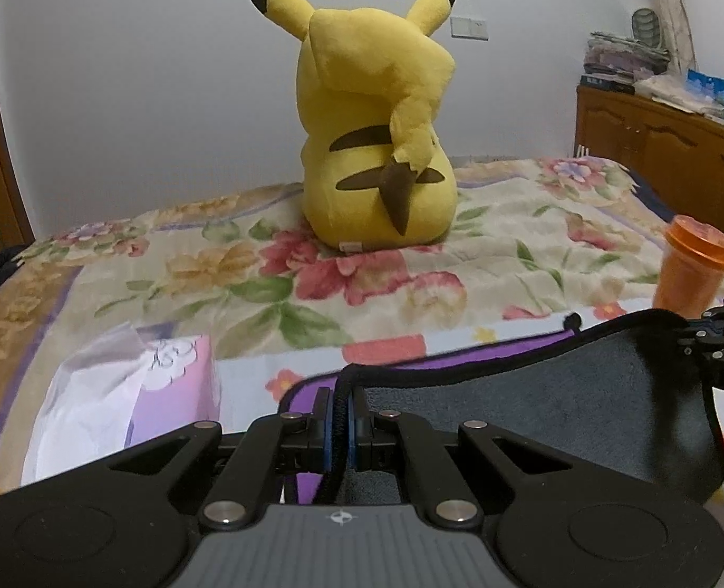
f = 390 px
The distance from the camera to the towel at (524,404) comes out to 8in.
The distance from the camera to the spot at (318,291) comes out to 19in.
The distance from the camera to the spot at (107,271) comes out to 21in.
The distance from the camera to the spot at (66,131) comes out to 44in.
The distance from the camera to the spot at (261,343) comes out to 16in.
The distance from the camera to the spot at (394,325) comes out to 16in.
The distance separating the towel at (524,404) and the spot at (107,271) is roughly 23in.
